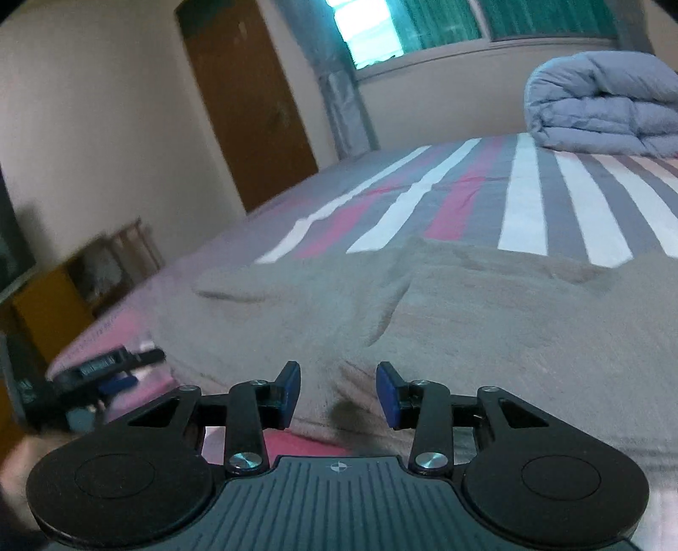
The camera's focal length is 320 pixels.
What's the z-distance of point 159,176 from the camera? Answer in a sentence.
Point 159,176 sits about 1.55 m away.

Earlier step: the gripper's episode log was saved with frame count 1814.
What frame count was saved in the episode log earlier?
The saved frame count was 1814.

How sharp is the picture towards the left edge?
Rather blurry.

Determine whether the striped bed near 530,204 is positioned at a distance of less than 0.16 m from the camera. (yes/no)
no

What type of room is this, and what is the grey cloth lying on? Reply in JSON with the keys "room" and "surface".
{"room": "bedroom", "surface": "bed"}

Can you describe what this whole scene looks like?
A bedroom is seen at a tilt, with a bed covered in a striped sheet and a grey cloth spread across its near side. A folded pale-blue duvet sits at the far right, beneath a curtained window, and a brown door is in the wall to the left. Black gripper parts fill the bottom edge, and another dark device is partly visible at the left.

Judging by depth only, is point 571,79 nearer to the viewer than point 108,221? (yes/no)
yes

